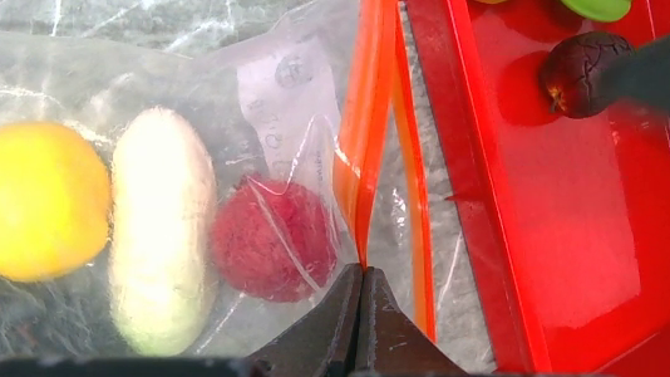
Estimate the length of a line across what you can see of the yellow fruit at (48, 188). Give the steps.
True size: about 7.5 cm
Endpoints: (48, 123), (48, 278)
Apparent size = 278 - 123 = 155 px
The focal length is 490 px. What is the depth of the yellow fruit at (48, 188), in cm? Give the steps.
Depth = focal length * true size / apparent size = 490 * 7.5 / 155 = 23.7 cm
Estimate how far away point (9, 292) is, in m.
0.26
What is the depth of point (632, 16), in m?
0.45
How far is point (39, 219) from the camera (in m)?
0.21
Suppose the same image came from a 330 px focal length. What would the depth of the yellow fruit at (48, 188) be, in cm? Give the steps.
Depth = focal length * true size / apparent size = 330 * 7.5 / 155 = 16.0 cm
